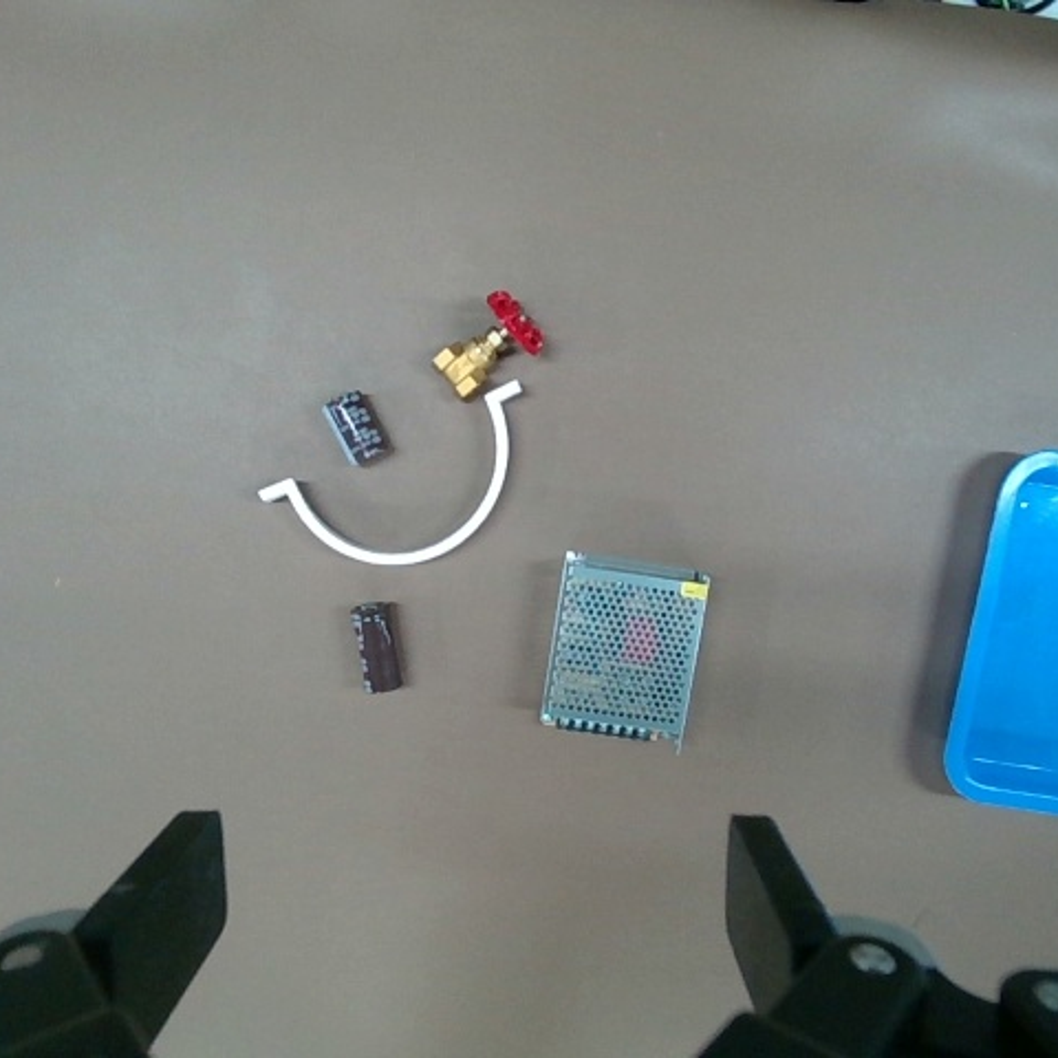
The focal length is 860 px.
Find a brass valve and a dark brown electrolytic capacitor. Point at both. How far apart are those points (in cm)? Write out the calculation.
Brass valve: pixel (466, 362), depth ≈ 59.3 cm
Dark brown electrolytic capacitor: pixel (373, 618), depth ≈ 61.0 cm
Difference across the image ≈ 19.1 cm
Depth difference = 61.0 - 59.3 = 1.7 cm
Distance = sqrt(difference across the image^2 + depth difference^2) = sqrt(19.1^2 + 1.7^2) = 19.2 cm
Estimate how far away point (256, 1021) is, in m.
0.657
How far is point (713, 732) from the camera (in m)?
0.648
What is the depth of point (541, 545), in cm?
63.1
